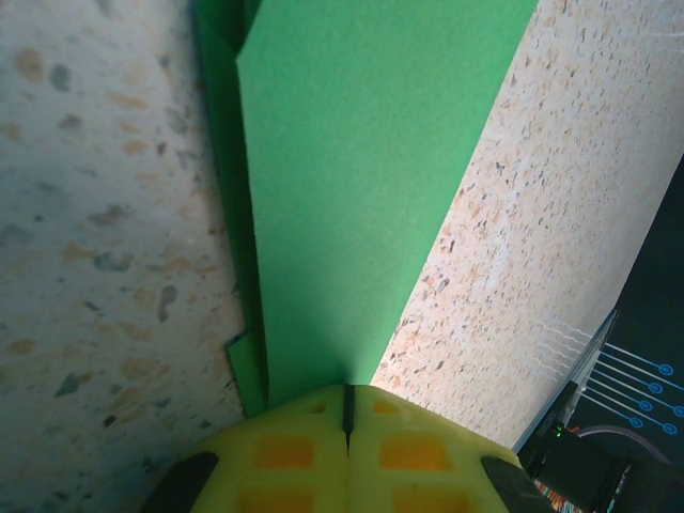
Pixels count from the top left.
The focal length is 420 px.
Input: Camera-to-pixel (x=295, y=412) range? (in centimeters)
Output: 7.6 centimetres
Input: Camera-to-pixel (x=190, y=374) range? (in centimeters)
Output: 6.1 centimetres
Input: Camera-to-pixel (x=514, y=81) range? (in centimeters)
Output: 10.2 centimetres
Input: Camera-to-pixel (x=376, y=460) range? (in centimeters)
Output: 6.2 centimetres
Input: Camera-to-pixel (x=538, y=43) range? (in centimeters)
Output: 10.3 centimetres
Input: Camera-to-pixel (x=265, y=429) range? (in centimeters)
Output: 7.0 centimetres
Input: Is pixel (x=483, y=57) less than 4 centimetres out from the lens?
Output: No
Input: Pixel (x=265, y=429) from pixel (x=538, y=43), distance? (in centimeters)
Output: 10.9 centimetres
